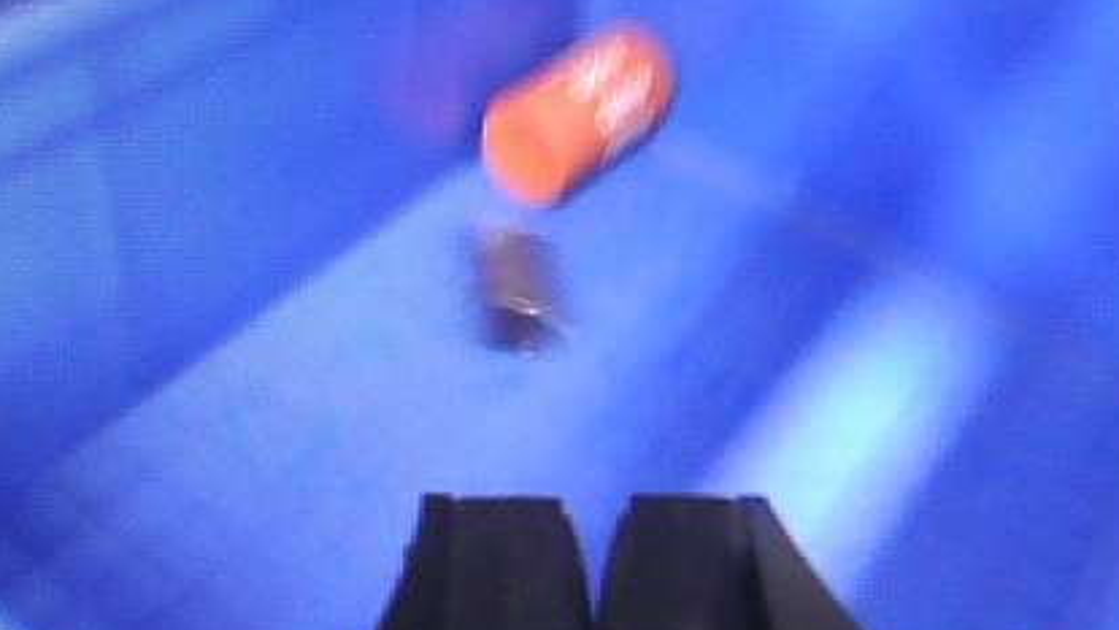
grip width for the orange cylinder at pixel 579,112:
0.049 meters
